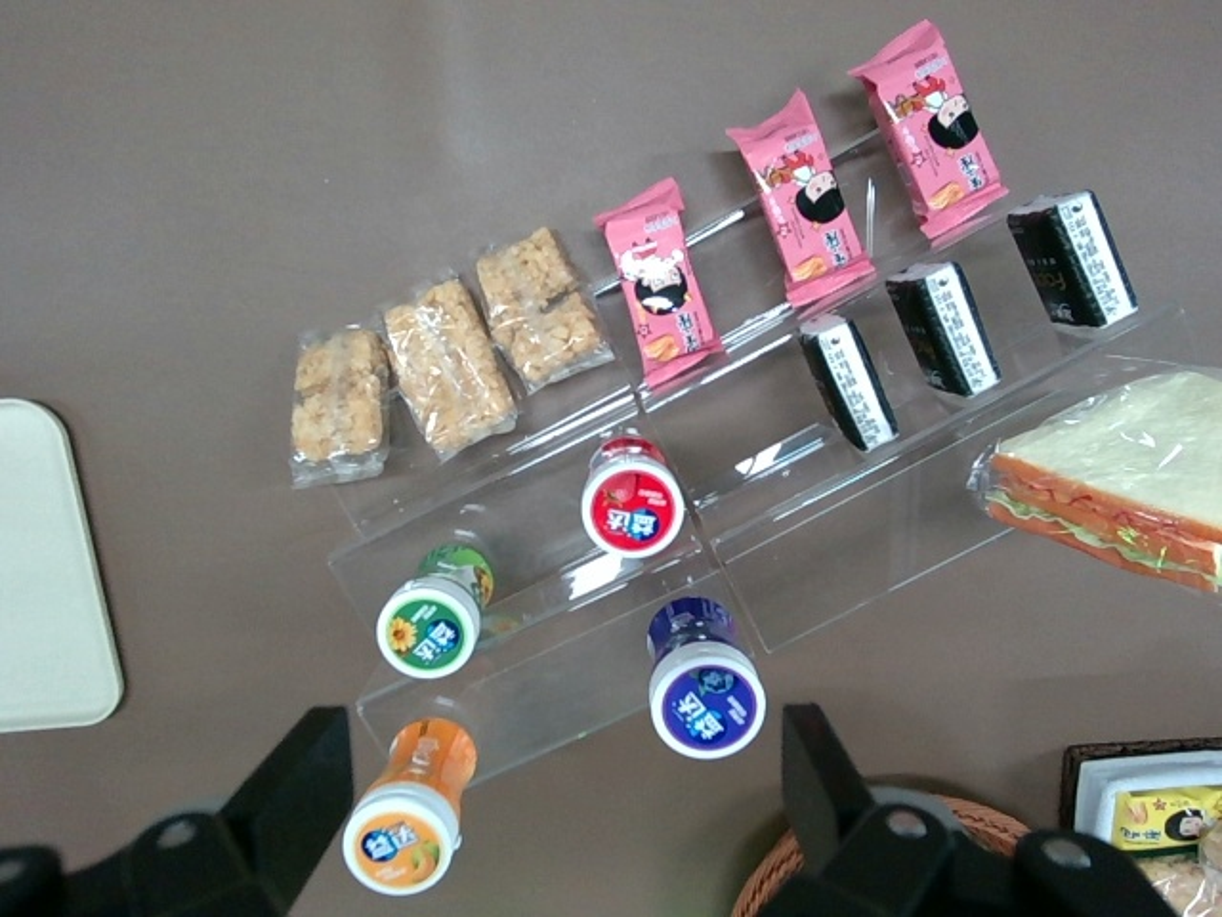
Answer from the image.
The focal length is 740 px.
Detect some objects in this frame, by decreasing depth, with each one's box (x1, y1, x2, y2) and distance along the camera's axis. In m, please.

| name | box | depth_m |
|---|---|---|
| white plastic tray | [0, 399, 122, 732] | 0.589 |
| yellow snack package | [1111, 787, 1222, 852] | 0.588 |
| pink snack package | [594, 178, 724, 386] | 0.468 |
| pink snack package | [726, 90, 874, 308] | 0.461 |
| pink snack package | [850, 21, 1008, 239] | 0.454 |
| orange bottle | [344, 718, 477, 896] | 0.360 |
| wrapped sandwich | [974, 371, 1222, 592] | 0.342 |

